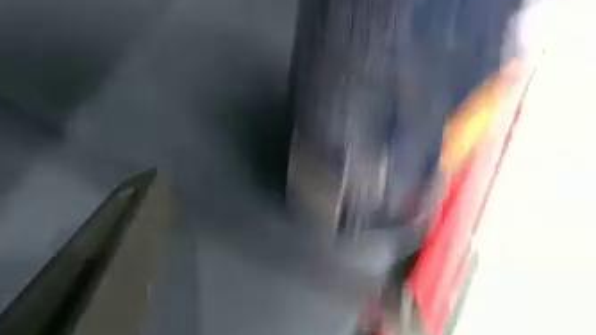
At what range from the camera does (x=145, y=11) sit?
269mm

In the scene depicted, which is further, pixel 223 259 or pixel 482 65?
pixel 223 259

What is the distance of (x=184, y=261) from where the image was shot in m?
0.215

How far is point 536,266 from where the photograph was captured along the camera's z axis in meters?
1.162

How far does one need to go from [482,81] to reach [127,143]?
0.483ft

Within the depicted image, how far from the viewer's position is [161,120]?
243 millimetres

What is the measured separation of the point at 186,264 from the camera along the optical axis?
0.215 m

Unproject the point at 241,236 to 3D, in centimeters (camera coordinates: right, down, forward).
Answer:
(-2.1, 2.6, 22.1)

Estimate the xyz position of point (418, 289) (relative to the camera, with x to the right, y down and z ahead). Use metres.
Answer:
(0.046, 0.047, 0.219)

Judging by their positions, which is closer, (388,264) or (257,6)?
(388,264)

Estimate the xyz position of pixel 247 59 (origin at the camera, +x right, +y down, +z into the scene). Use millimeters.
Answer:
(-21, -45, 259)

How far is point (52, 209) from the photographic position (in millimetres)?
224

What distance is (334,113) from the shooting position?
0.162 meters

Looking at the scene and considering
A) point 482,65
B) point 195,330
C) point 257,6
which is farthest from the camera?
point 257,6

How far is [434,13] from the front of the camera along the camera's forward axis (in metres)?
0.126

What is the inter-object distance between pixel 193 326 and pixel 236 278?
0.022 metres

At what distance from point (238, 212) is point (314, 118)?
7.0cm

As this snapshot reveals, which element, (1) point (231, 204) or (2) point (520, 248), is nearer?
(1) point (231, 204)

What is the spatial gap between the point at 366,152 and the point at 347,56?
0.033m

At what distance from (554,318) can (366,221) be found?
3.451 feet

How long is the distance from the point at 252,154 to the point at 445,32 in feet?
0.400

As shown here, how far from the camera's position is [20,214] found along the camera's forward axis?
22.2cm

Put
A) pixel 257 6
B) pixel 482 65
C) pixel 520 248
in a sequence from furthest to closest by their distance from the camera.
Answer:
pixel 520 248, pixel 257 6, pixel 482 65
